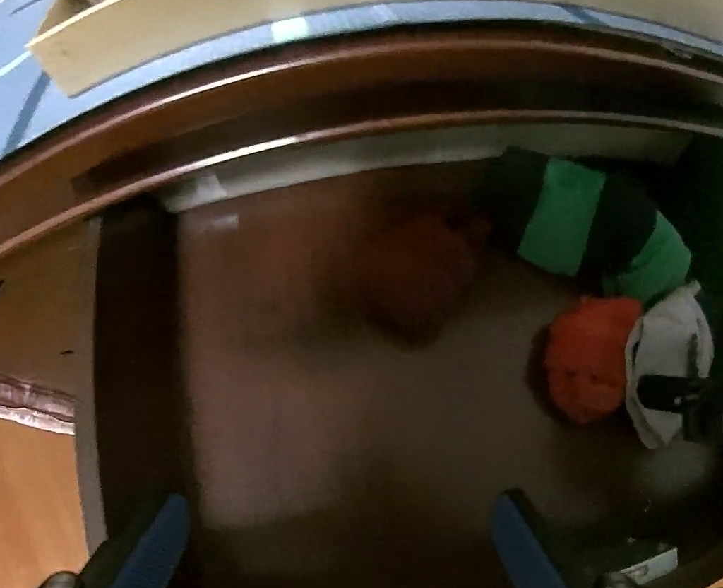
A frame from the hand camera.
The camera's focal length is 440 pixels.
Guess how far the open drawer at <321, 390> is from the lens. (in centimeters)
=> Approx. 21.8 centimeters.
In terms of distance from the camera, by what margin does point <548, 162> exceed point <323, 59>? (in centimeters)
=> Approx. 11.3 centimeters.
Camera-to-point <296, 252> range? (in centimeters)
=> Approx. 25.4 centimeters.
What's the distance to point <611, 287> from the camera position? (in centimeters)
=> Approx. 22.9 centimeters.
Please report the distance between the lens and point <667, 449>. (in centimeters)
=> Approx. 19.3 centimeters.
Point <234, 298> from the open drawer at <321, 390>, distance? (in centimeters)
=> Approx. 7.6 centimeters.
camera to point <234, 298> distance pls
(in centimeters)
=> Approx. 24.5 centimeters.
